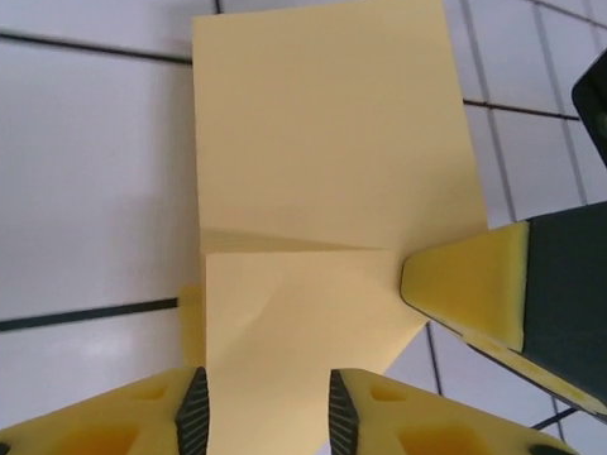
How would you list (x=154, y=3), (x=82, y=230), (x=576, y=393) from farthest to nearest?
(x=154, y=3)
(x=82, y=230)
(x=576, y=393)

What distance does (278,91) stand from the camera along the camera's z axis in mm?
178

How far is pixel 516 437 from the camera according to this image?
69 millimetres

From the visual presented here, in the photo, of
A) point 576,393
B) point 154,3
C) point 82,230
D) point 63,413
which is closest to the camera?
point 63,413

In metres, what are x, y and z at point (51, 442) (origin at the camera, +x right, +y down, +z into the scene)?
(-0.034, 0.029, 0.065)

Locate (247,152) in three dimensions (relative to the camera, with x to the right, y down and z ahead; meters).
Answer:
(-0.020, -0.026, 0.172)

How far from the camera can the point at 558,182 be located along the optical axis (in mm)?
377

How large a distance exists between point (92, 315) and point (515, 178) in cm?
28.3

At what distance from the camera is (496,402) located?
0.287m

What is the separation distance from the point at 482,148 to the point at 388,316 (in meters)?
0.200

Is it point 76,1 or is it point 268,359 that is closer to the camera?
point 268,359

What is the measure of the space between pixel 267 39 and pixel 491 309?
121mm

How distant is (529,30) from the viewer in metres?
0.399

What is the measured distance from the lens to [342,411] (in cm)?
8.9

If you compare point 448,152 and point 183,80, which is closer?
point 448,152

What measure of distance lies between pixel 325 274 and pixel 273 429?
0.050 m

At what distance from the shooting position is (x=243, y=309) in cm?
15.7

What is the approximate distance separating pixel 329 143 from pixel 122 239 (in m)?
0.082

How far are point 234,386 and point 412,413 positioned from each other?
0.089 m

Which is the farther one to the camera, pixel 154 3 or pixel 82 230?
pixel 154 3

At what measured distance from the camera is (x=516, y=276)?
13.7 cm

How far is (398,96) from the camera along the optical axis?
180mm

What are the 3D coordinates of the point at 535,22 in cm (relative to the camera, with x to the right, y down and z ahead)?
(18.6, -16.5, 40.9)
